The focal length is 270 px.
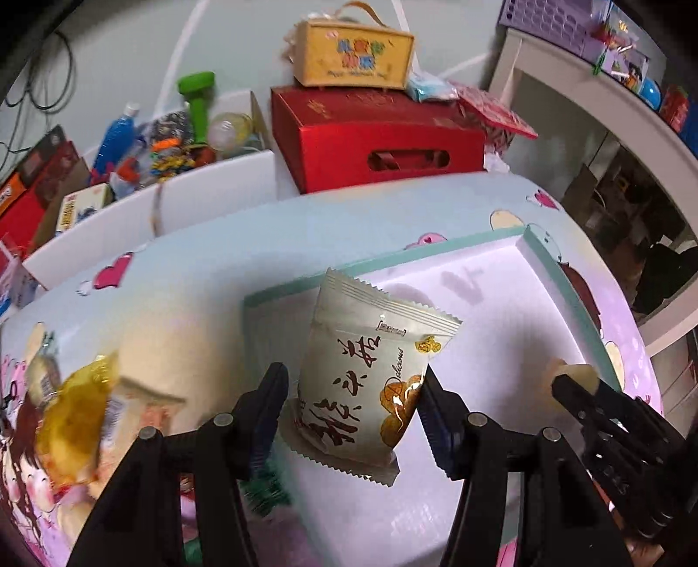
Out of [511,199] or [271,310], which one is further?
[511,199]

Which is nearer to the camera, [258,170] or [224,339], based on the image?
[224,339]

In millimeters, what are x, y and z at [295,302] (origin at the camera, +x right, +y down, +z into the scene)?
(-38, 2, 196)

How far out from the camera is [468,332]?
0.665 feet

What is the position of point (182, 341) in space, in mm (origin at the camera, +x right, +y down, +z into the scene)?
(-129, 32, 179)

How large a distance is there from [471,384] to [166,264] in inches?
11.27

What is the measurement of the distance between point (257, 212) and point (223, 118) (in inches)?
7.16

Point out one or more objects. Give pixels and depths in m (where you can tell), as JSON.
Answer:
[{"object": "yellow handled box", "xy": [354, 57]}, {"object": "red carton", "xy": [375, 144], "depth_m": 0.322}, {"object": "yellow-wrapped snack", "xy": [74, 432]}, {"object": "white snack packet", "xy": [371, 349], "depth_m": 0.105}]

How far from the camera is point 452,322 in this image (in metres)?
0.109

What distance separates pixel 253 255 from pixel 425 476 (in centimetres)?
22.5

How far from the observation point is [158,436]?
0.062 m

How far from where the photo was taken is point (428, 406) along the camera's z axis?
9.1 centimetres

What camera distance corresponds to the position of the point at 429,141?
34.6 cm

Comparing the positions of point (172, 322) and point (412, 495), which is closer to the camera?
point (412, 495)

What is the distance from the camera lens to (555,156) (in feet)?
2.768

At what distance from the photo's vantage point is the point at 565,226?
0.294 meters

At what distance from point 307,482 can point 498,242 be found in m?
0.273

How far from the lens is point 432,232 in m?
0.261
